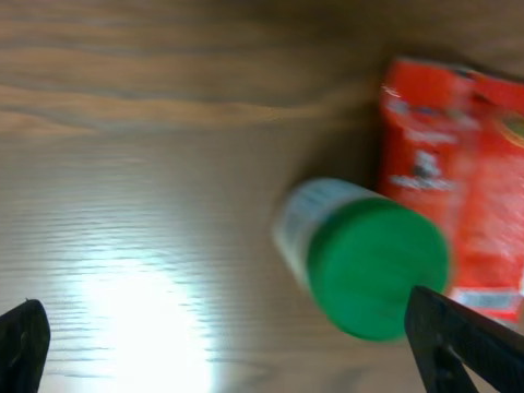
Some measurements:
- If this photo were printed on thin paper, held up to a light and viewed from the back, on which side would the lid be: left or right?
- left
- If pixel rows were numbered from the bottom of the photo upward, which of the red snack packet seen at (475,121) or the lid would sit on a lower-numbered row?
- the lid
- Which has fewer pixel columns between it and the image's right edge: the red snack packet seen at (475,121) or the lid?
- the red snack packet
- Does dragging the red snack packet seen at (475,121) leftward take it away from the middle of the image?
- no
